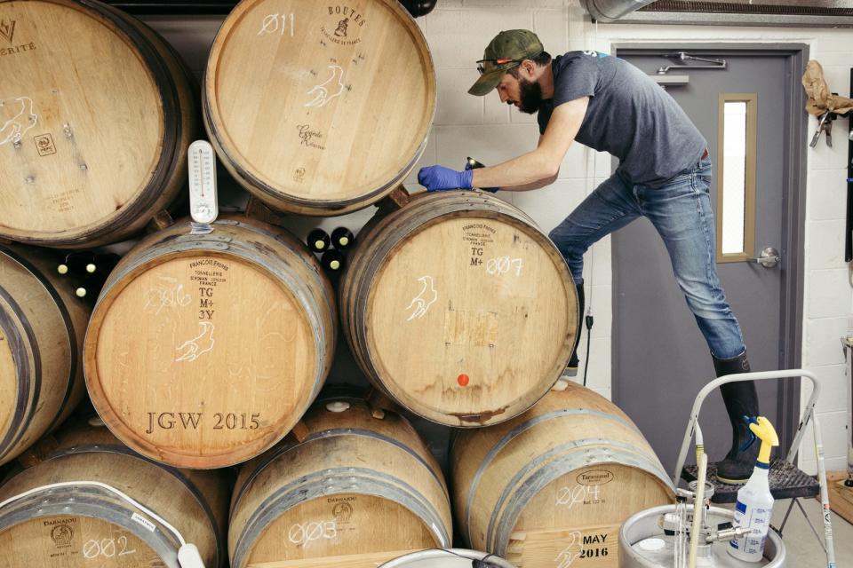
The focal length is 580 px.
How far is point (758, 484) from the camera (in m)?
1.446
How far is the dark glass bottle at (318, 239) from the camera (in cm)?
227.7
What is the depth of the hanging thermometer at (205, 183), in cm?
171.4
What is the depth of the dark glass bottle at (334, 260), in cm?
221.7
